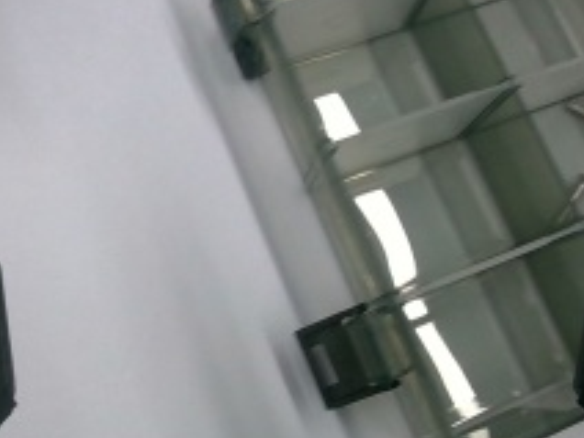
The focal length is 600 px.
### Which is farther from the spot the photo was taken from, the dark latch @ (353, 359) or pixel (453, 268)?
pixel (453, 268)

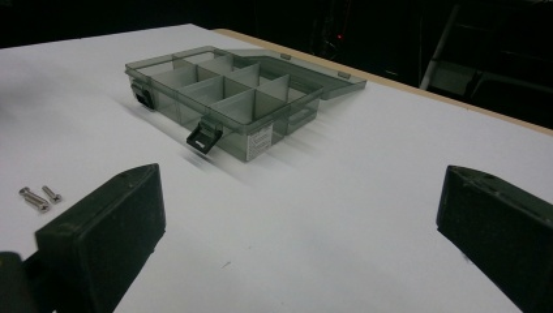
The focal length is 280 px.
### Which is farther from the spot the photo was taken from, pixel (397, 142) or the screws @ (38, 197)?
pixel (397, 142)

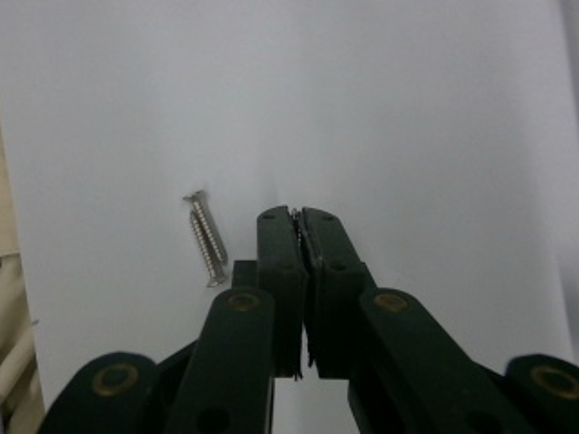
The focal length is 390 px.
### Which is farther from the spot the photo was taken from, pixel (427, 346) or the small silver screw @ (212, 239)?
the small silver screw @ (212, 239)

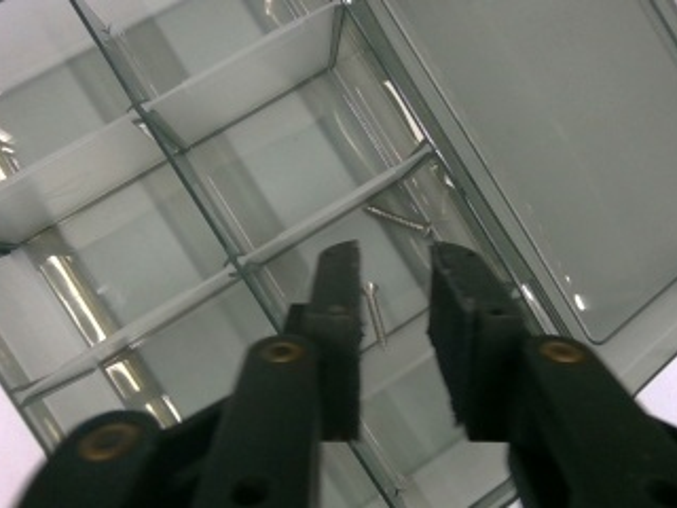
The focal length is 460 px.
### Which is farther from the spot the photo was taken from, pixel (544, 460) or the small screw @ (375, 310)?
the small screw @ (375, 310)

